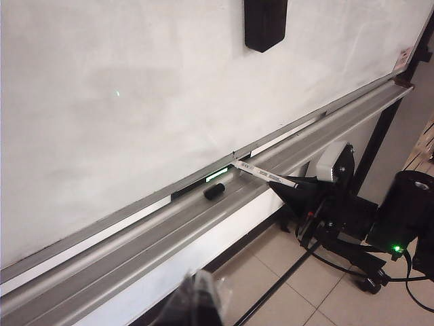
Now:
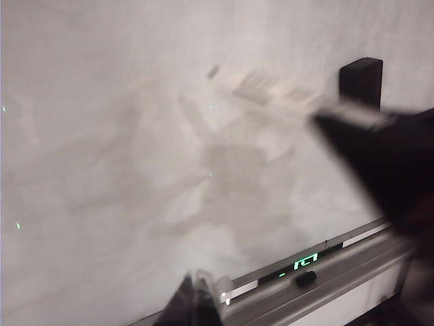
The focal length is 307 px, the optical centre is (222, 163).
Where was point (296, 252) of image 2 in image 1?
[205, 166]
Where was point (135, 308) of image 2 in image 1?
[10, 247]
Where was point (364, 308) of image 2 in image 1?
[269, 211]
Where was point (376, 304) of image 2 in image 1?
[279, 207]
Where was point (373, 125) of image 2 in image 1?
out of view
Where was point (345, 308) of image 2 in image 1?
[253, 214]
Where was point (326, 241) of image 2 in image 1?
[234, 152]
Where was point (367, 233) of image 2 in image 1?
[274, 141]
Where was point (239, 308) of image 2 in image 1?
[145, 229]
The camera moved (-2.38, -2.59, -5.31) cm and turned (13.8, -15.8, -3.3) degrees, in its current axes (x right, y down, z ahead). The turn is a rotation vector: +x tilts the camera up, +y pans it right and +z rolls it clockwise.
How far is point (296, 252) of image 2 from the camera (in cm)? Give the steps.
Same point in image 1: (205, 166)
Lens distortion: small
Corrected for the turn = (205, 166) rotated by (-13.8, 15.8, 3.3) degrees = (290, 245)
Parallax in y = 245 - 252 = -7 px, too small to triangulate
Estimated depth ≈ 51.2 cm
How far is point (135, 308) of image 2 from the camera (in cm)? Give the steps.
Same point in image 1: (10, 247)
Lens distortion: small
Corrected for the turn = (10, 247) rotated by (-13.8, 15.8, 3.3) degrees = (99, 305)
Parallax in x = 99 - 135 = -36 px
Pixels from centre = 99 - 222 = -123 px
Depth = (focal length × move right - pixels from centre × move ahead) / parallax = (307 × (-2.38) - (-123) × (-5.31)) / (-36) = (-730.66 - 653.13) / (-36) = -1383.79 / (-36) = 38.4 cm
